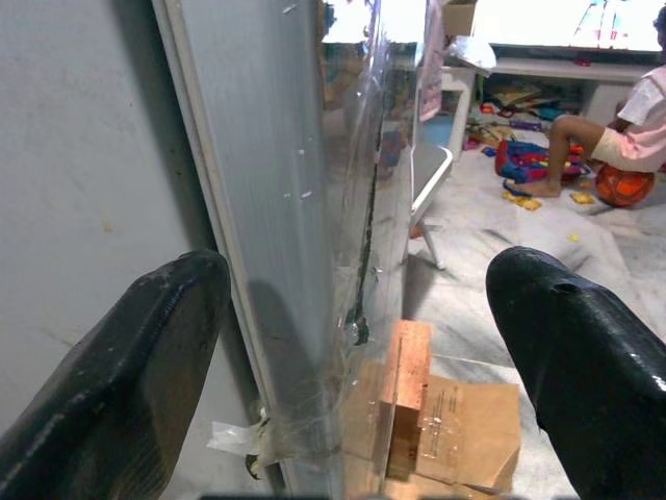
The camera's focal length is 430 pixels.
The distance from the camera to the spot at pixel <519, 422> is 906mm.
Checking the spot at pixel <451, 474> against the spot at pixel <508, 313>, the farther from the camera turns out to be the spot at pixel <451, 474>.
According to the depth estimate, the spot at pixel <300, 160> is 115mm from the camera.
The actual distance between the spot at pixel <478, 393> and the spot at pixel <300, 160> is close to 975mm.
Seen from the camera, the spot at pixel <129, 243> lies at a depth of 124mm.
